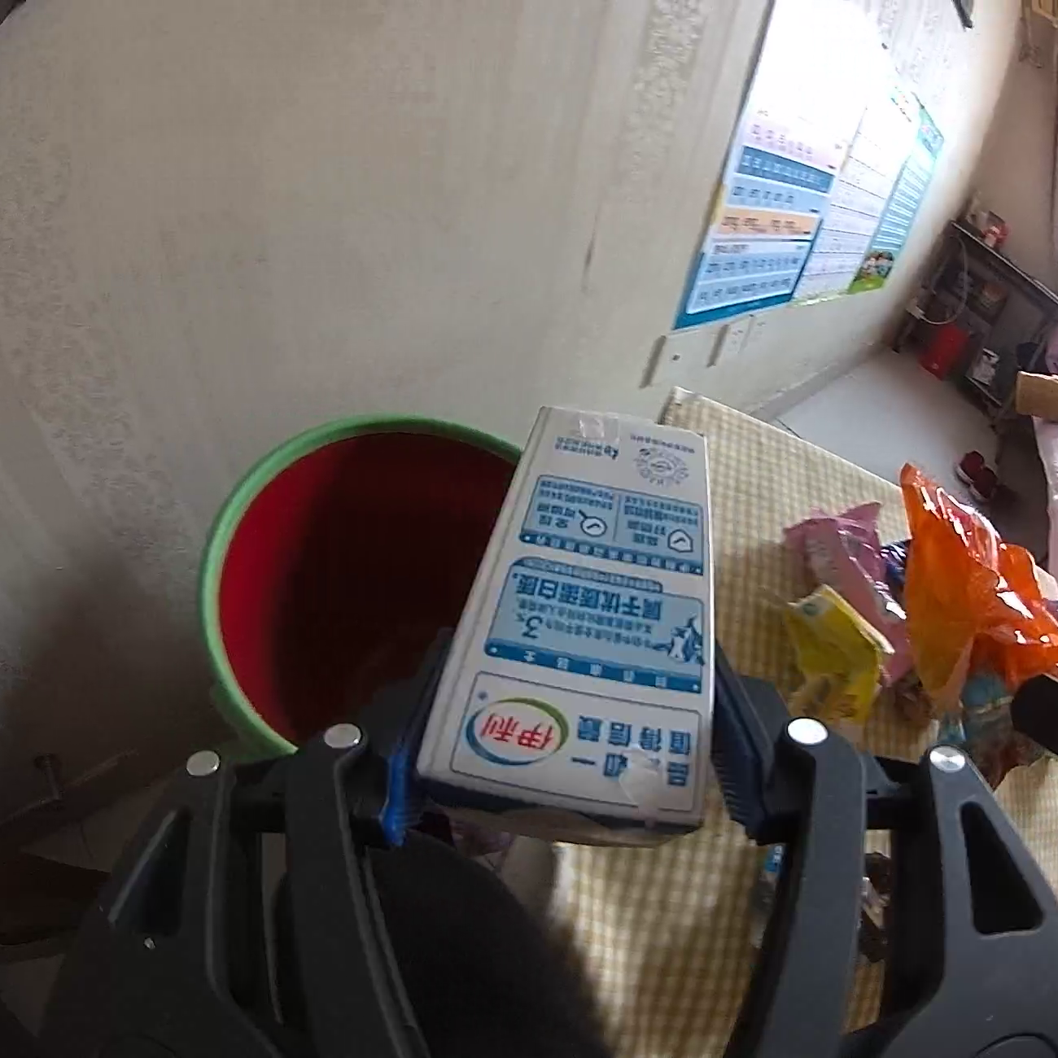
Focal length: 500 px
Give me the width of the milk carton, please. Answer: Edge to edge, the milk carton spans 5.0 cm.
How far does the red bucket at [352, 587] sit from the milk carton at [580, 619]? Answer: The 3D distance between the milk carton and the red bucket comes to 36.3 cm.
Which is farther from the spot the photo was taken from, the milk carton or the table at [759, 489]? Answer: Checking the milk carton against the table, the farther from the camera turns out to be the table.
